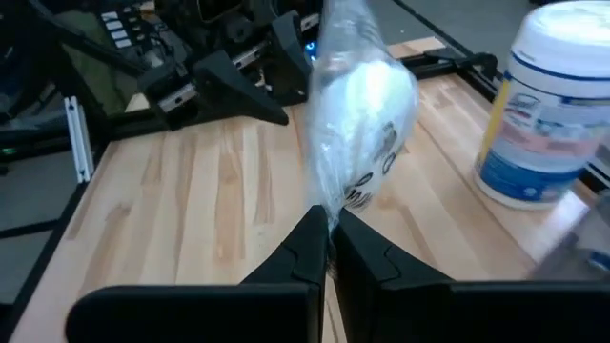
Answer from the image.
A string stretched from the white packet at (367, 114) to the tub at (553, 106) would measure 28 cm.
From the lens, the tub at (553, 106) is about 29 cm away.
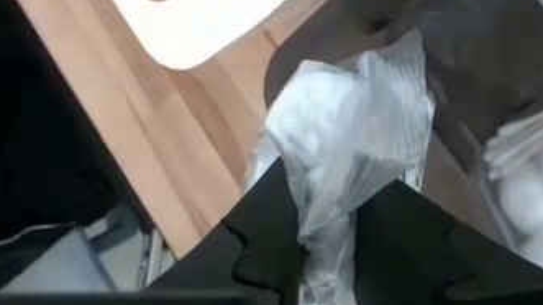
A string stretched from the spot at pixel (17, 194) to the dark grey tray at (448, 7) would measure 71 cm.
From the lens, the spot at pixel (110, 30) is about 35 cm away.
